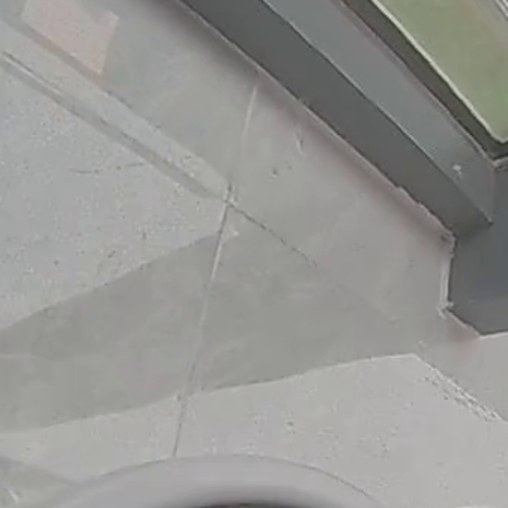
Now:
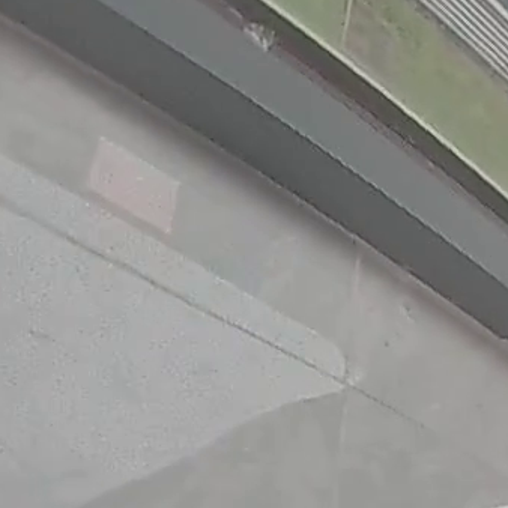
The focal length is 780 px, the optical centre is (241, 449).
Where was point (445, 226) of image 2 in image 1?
[348, 64]
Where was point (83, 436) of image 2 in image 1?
out of view
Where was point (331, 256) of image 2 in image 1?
[228, 79]
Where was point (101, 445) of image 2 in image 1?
out of view
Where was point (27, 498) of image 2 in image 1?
out of view
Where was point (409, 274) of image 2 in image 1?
[308, 109]
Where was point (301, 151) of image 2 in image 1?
out of view
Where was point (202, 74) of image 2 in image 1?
out of view
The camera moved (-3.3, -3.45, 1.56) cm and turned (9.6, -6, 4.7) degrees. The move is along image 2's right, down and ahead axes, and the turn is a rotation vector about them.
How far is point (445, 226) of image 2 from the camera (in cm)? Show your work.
Match in image 1: (348, 64)
Lens distortion: too large to triangulate
Depth ~ 54.8 cm
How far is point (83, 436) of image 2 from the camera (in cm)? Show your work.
Match in image 1: out of view, so can't triangulate
Depth ~ 38.2 cm
